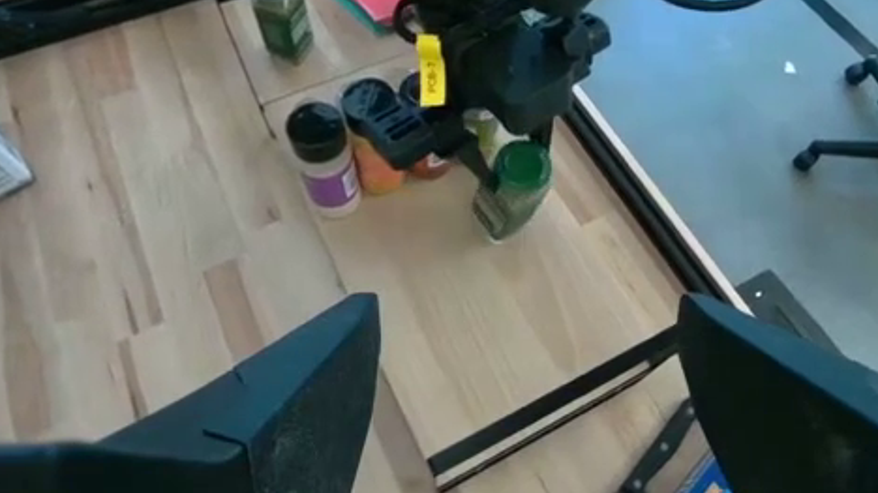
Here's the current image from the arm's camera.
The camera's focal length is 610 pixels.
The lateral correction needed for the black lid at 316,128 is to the left.
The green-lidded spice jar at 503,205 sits fifteen inches from the gripper's fingertips.
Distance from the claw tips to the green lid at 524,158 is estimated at fourteen inches.
